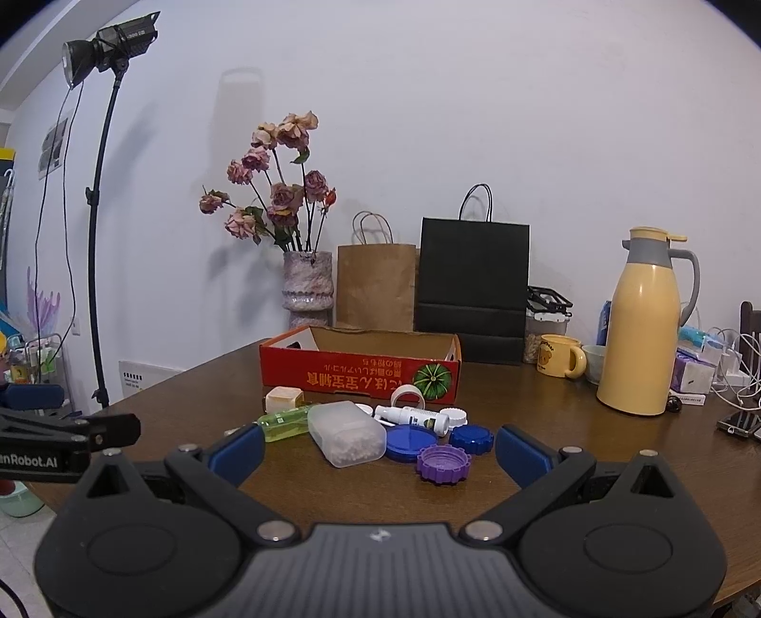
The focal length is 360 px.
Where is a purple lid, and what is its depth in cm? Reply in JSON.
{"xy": [440, 464], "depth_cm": 32.5}
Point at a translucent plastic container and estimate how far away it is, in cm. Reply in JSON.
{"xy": [347, 436], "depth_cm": 34.8}
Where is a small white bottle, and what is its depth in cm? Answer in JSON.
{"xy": [408, 415], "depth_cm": 43.5}
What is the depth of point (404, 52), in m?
0.771
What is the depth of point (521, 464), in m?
0.109
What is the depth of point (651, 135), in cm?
67.8
